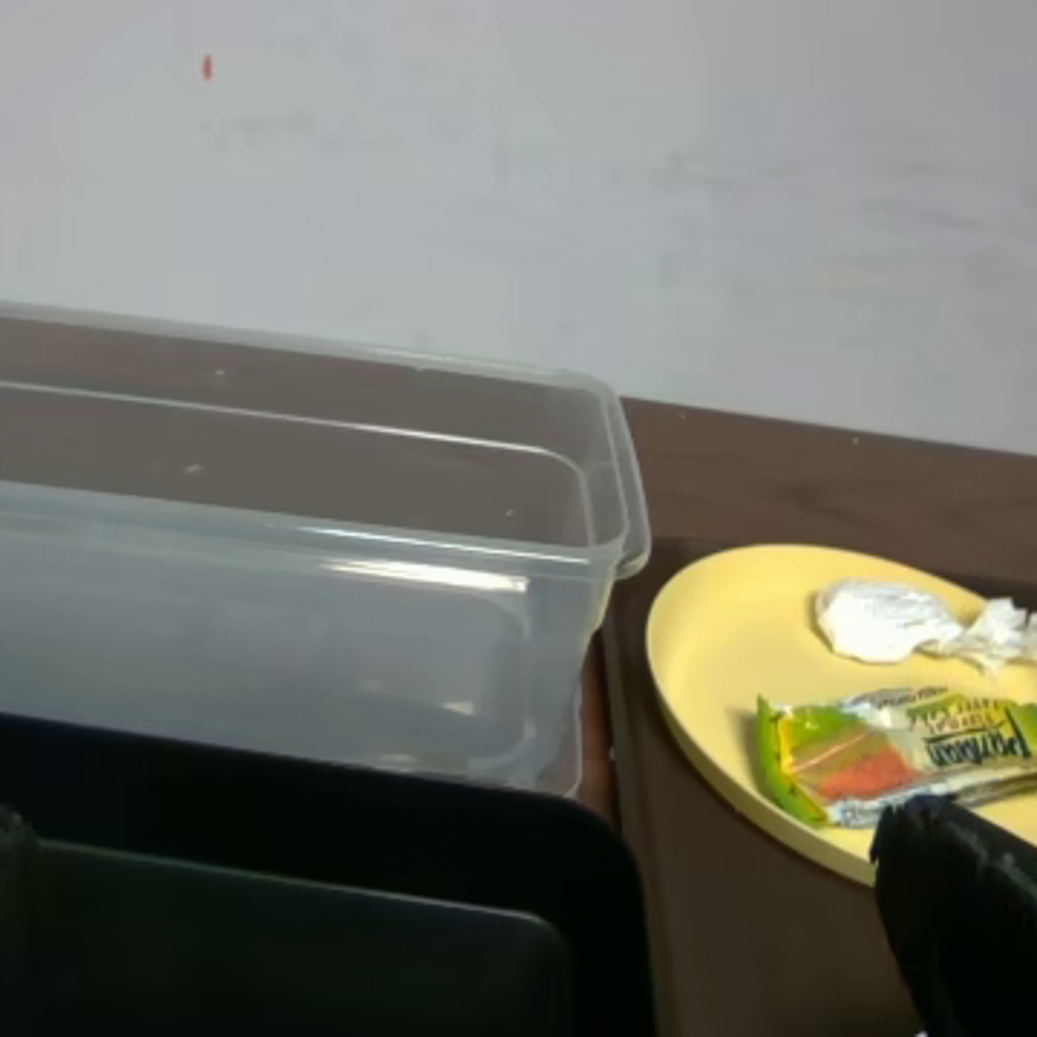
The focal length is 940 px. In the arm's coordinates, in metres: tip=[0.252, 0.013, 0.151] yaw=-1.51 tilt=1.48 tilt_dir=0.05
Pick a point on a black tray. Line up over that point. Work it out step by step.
Black tray: pixel (295, 897)
Spot straight below the gripper: below the image
Offset right in the image ≈ -0.023 m
Offset up in the image ≈ 0.111 m
Image right, in the arm's axes = (cos(yaw), sin(yaw)) = (cos(-1.51), sin(-1.51)) = (0.061, -0.998)
Image up, in the arm's axes = (-sin(yaw), cos(yaw)) = (0.998, 0.061)
Move = offset right × image right + offset up × image up = -0.023 × (0.061, -0.998) + 0.111 × (0.998, 0.061) = (0.109, 0.030) m
Target = tip + move = (0.252, 0.013) + (0.109, 0.030) = (0.361, 0.043) m
Length of the move = √(0.109² + 0.030²) = 0.113 m
Lined up already (within 0.02 m)? 0.113 ≥ 0.02, so no
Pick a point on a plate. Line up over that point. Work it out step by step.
Plate: pixel (738, 649)
Spot straight below the gripper: below the image
Offset right in the image ≈ 0.141 m
Offset up in the image ≈ 0.241 m
Image right, in the arm's axes = (cos(yaw), sin(yaw)) = (cos(-1.51), sin(-1.51)) = (0.061, -0.998)
Image up, in the arm's axes = (-sin(yaw), cos(yaw)) = (0.998, 0.061)
Move = offset right × image right + offset up × image up = 0.141 × (0.061, -0.998) + 0.241 × (0.998, 0.061) = (0.249, -0.126) m
Target = tip + move = (0.252, 0.013) + (0.249, -0.126) = (0.501, -0.113) m
Length of the move = √(0.249² + (-0.126)²) = 0.279 m
Lined up already (within 0.02 m)? 0.279 ≥ 0.02, so no
